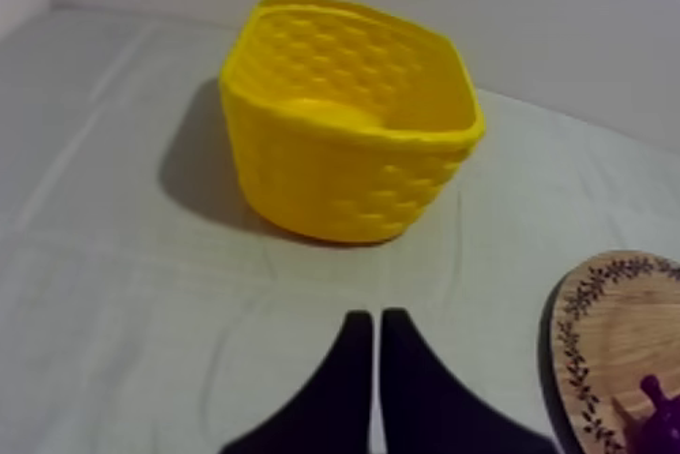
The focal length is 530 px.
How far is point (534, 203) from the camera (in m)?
0.531
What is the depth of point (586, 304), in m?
0.415
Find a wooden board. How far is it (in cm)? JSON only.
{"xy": [643, 322], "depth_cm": 42.5}
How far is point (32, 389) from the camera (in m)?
0.254
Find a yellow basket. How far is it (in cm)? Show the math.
Pixel: (319, 165)
Edge pixels: (221, 80), (458, 166)
Apparent size = sqrt((458 - 221)^2 + (166 - 80)^2) = 252 px
True size ≈ 17.6 cm
Depth = focal length * true size / apparent size = 530 * 17.6 / 252 = 37.0 cm
